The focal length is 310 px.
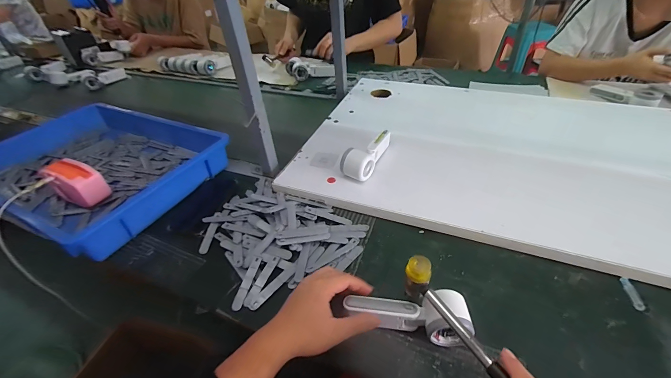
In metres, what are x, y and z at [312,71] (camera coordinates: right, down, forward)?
(-0.090, -0.457, 1.212)

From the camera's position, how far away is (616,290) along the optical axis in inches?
18.41

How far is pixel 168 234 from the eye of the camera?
632mm

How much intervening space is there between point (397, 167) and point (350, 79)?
1.871 feet

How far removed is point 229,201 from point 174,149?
0.34 m

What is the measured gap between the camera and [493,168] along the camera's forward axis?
70.6 centimetres

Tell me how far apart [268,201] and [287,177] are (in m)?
0.09

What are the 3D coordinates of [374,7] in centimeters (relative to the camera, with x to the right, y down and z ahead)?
(16.9, -79.1, 136.2)

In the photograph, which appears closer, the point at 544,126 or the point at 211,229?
the point at 211,229

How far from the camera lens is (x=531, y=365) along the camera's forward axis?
0.40 metres

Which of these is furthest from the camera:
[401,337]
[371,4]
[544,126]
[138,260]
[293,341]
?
[371,4]

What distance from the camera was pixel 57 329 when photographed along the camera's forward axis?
1.42 m

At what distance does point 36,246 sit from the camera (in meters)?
0.77

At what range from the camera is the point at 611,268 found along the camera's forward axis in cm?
48.2

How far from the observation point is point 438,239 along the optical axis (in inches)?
22.22

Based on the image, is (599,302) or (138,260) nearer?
(599,302)

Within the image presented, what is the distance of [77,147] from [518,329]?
122.1cm

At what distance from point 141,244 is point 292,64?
0.89 metres

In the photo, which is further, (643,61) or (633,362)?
(643,61)

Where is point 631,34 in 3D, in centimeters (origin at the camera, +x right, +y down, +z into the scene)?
(94.2, -49.1, 99.3)

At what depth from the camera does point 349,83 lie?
44.02 inches

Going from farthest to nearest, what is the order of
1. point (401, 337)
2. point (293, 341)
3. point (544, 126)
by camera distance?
point (544, 126) > point (401, 337) > point (293, 341)

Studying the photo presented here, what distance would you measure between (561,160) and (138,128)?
1183mm
